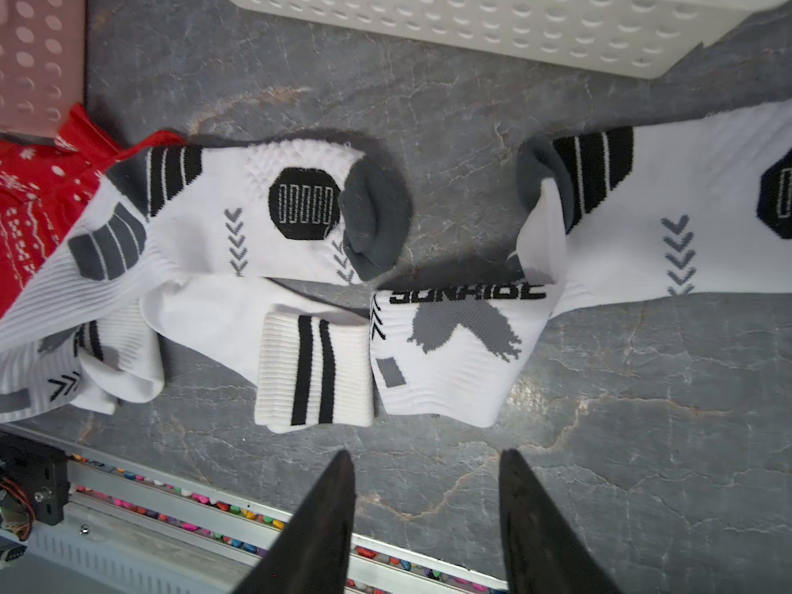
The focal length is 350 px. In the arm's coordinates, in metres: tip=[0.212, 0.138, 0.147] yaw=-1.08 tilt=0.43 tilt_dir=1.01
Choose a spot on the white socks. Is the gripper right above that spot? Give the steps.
White socks: at (461, 359)
Going straight down, the gripper lands at: (464, 357)
Offset right in the image ~ -0.001 m
Offset up in the image ~ -0.003 m
Image right, in the arm's axes = (cos(yaw), sin(yaw)) = (cos(-1.08), sin(-1.08)) = (0.471, -0.882)
Image up, in the arm's axes = (-sin(yaw), cos(yaw)) = (0.882, 0.471)
Move = offset right * image right + offset up * image up = -0.001 * (0.471, -0.882) + (-0.003) * (0.882, 0.471) = (-0.003, -0.001) m
New position = tip + move = (0.212, 0.138) + (-0.003, -0.001) = (0.209, 0.137) m
Distance to move = sqrt((-0.003)**2 + (-0.001)**2) = 0.003 m
Lined up (within 0.02 m)? 0.003 < 0.02, so yes
